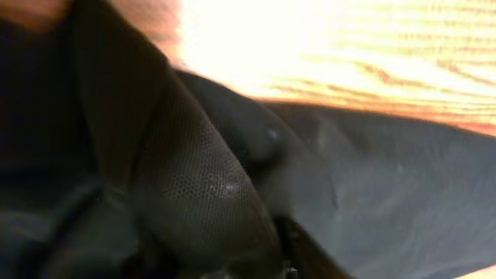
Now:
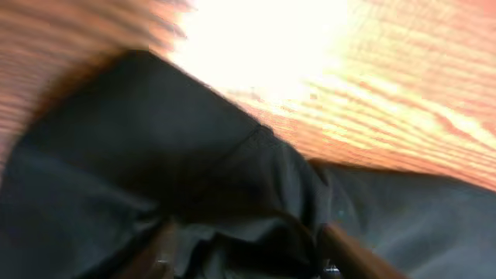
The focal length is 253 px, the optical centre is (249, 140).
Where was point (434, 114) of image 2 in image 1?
[356, 63]
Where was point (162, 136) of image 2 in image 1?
out of view
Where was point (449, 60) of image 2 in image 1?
out of view
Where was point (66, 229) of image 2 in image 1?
out of view
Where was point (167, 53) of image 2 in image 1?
out of view
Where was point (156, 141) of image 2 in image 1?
out of view
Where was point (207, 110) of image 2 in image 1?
out of view
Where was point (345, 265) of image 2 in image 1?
on the gripper
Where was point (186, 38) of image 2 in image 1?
out of view
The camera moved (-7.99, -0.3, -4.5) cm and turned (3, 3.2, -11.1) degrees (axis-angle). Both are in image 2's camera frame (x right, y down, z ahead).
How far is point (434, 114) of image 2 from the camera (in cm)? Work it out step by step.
Match in image 1: (356, 63)
Lens distortion: small
Corrected for the turn = (356, 63) rotated by (-3, -3.2, 11.1) degrees = (350, 99)
Shift in x = 350 − 434 = -84 px
Pixels from centre = 350 − 249 = 101 px
Depth = (focal length × move right − pixels from centre × move ahead) ÷ shift = (253 × (-7.99) − 101 × (-4.5)) ÷ (-84) = (-2021.47 − (-454.5)) ÷ (-84) = -1566.97 ÷ (-84) = 18.7 cm
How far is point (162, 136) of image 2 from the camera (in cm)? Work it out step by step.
Match in image 1: out of view, so can't triangulate
Estimated depth ≈ 12.4 cm
